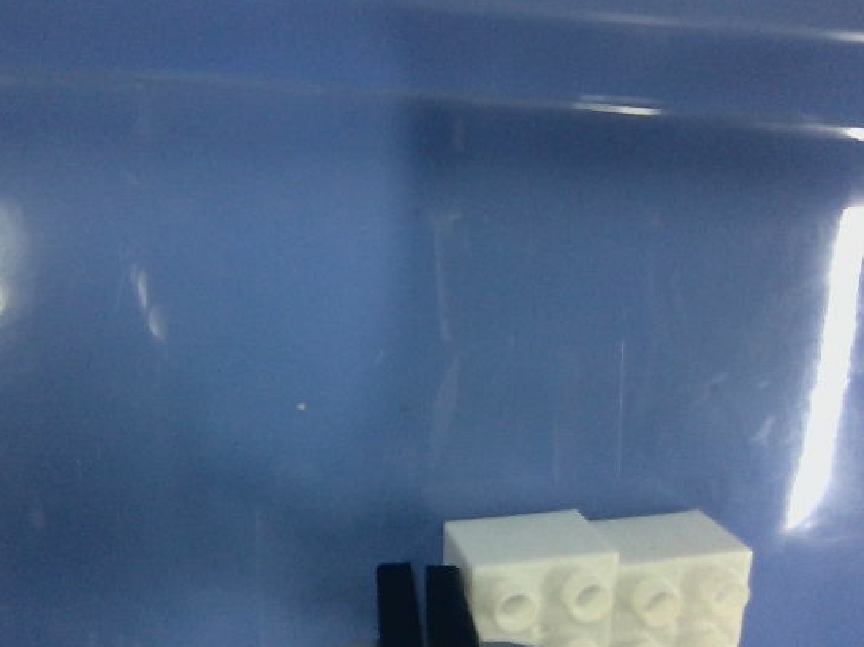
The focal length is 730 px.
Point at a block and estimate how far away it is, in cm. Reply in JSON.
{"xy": [538, 571], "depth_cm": 14.6}
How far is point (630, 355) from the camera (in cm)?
16.1
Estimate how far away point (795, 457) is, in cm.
17.8
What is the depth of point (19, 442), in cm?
14.1
